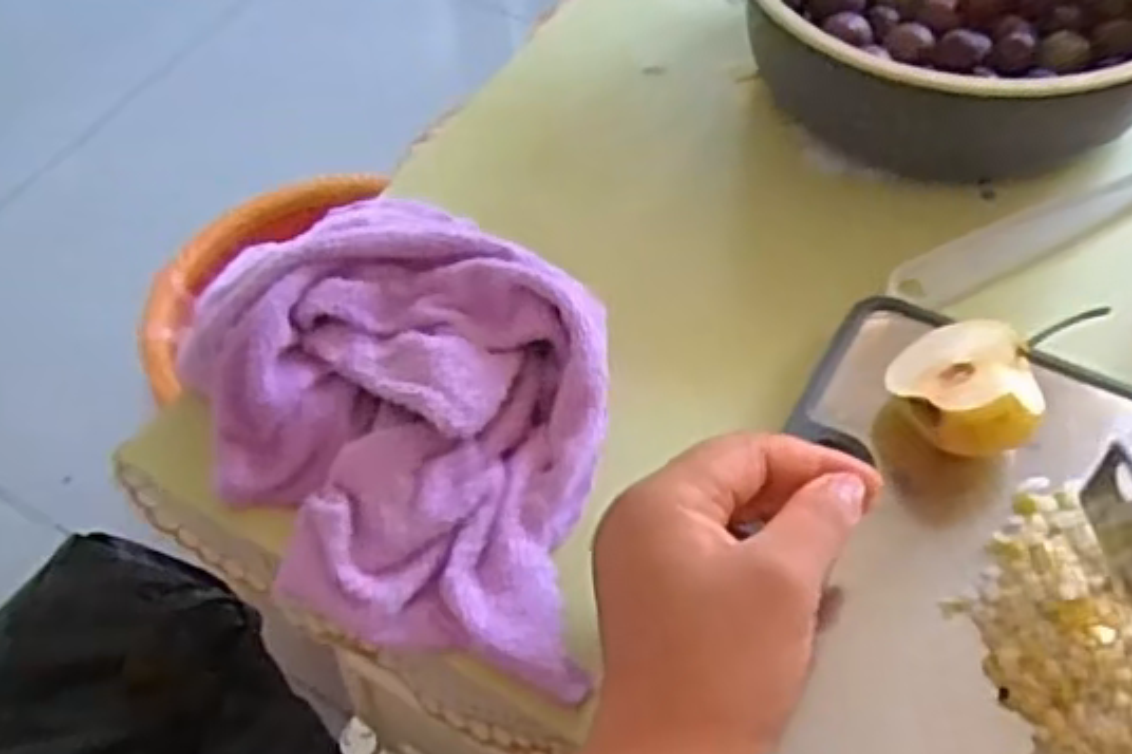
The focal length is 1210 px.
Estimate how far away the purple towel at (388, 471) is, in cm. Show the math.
Endpoints: (391, 197), (391, 647)
Actual size ≈ 17.4 cm
Size in pixels = 647 - 197 = 450 px
Depth = focal length * actual size / size in pixels = 1210 * 17.4 / 450 = 46.8 cm
